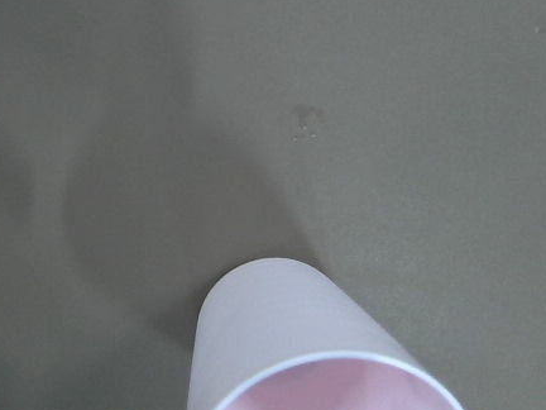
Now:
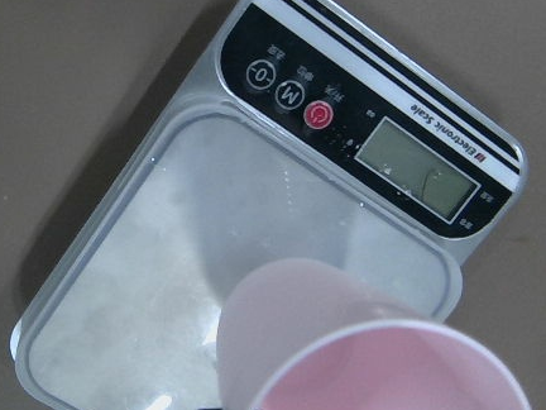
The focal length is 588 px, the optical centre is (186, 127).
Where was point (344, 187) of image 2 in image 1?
out of view
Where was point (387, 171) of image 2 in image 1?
out of view
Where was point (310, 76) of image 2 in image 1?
out of view
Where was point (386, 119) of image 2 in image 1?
out of view
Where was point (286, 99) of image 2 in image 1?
out of view
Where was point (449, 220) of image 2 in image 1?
out of view
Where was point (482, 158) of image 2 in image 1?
out of view
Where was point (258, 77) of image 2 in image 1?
out of view
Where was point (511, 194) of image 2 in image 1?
out of view
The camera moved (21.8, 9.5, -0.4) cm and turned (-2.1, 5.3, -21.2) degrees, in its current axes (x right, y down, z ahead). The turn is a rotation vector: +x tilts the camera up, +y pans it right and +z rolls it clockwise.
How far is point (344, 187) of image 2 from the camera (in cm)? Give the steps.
Match in image 1: out of view, so can't triangulate
Depth by eye ≈ 22.9 cm
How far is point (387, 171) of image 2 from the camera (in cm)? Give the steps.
Match in image 1: out of view, so can't triangulate
Depth by eye ≈ 24.4 cm
